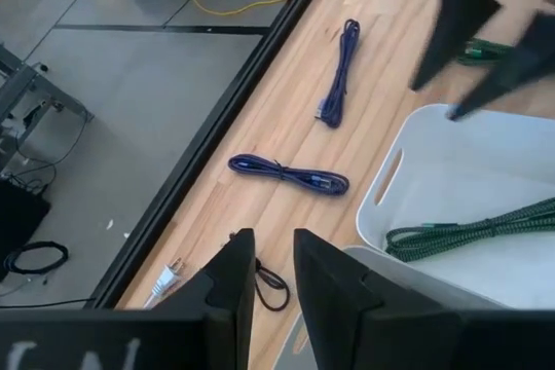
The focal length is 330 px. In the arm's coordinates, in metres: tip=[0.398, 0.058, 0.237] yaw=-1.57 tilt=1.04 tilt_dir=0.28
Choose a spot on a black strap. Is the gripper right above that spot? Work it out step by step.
Black strap: pixel (268, 276)
Going straight down, the gripper lands at: (376, 356)
Offset right in the image ≈ -0.095 m
Offset up in the image ≈ 0.086 m
Image right, in the arm's axes = (cos(yaw), sin(yaw)) = (cos(-1.57), sin(-1.57)) = (0.001, -1.000)
Image up, in the arm's axes = (-sin(yaw), cos(yaw)) = (1.000, 0.001)
Move = offset right * image right + offset up * image up = -0.095 * (0.001, -1.000) + 0.086 * (1.000, 0.001) = (0.086, 0.095) m
Target = tip + move = (0.398, 0.058) + (0.086, 0.095) = (0.484, 0.153) m
Length of the move = sqrt(0.086^2 + 0.095^2) = 0.128 m
Lined up (within 0.02 m)? 0.128 >= 0.02, so no
